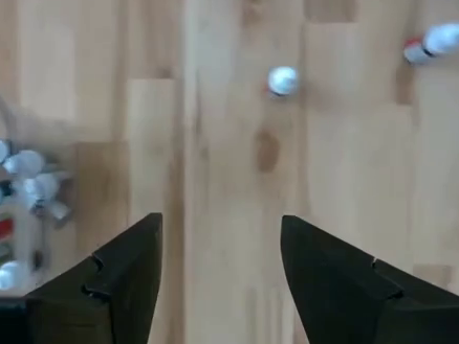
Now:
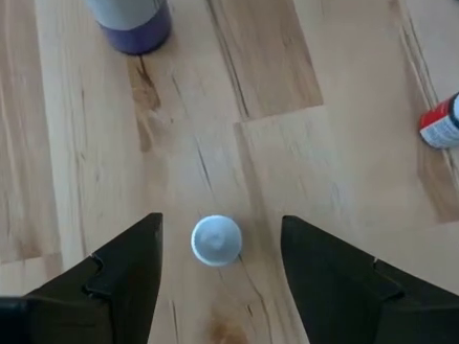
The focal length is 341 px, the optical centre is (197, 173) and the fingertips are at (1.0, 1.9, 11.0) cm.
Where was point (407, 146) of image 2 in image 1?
[393, 60]
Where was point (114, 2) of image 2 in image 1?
out of view
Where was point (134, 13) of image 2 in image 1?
out of view
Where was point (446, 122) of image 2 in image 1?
[418, 49]
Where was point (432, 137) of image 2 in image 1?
[409, 55]
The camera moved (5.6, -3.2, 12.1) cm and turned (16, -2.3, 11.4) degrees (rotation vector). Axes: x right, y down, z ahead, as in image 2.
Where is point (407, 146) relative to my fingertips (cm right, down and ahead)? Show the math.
In image 1: (393, 60)
Lens distortion: small, but there's too little parallax to triangulate reliably
Depth by eye: about 15.1 cm
Right of the camera = (x - centre x) * depth / focal length = (407 - 197) * 15.1 / 341 = 9.3 cm
Down from the camera = (y - centre y) * depth / focal length = (146 - 173) * 15.1 / 341 = -1.2 cm
From the fingertips = (right, down, depth) - fingertips = (9.3, -1.2, 15.1) - (1.0, 1.9, 11.0) = (8.3, -3.1, 4.1) cm
Between the fingers? no
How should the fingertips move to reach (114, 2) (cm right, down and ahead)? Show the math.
In image 1: out of view, so can't triangulate
Depth by eye: about 13.4 cm
Right of the camera = (x - centre x) * depth / focal length = (114 - 197) * 13.4 / 341 = -3.3 cm
Down from the camera = (y - centre y) * depth / focal length = (2 - 173) * 13.4 / 341 = -6.7 cm
From the fingertips = (right, down, depth) - fingertips = (-3.3, -6.7, 13.4) - (1.0, 1.9, 11.0) = (-4.3, -8.6, 2.4) cm
Between the fingers? no
